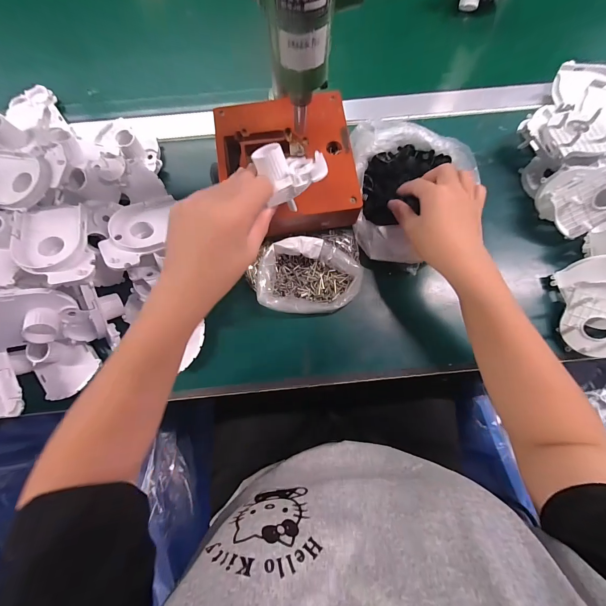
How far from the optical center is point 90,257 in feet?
1.024

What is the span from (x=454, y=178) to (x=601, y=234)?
0.642ft

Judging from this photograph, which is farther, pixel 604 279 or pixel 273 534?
pixel 604 279

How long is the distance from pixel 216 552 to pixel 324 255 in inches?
11.59

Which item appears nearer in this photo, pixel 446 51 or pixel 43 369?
pixel 43 369

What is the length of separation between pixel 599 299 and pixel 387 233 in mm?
246

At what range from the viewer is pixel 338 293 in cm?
37.7

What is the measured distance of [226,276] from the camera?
256mm

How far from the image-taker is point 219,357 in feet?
1.201

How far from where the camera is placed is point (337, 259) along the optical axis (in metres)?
0.368

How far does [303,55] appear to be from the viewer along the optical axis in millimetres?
217

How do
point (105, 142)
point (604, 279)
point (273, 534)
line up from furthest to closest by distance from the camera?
point (105, 142) > point (604, 279) > point (273, 534)

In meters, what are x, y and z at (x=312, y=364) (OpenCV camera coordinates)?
(0.011, 0.073, 0.369)

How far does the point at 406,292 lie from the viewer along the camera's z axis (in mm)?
389

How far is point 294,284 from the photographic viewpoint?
0.384m

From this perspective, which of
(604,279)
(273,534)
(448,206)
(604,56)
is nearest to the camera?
(273,534)

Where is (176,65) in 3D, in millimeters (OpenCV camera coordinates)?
(-655, -1228, 1601)

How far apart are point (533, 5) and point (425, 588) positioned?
1.047m

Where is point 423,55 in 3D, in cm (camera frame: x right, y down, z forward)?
(21.1, -43.3, 54.1)

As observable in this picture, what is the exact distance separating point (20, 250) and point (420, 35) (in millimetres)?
656

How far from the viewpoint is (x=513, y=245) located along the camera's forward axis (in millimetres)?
402

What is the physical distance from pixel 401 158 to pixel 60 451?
0.467 m
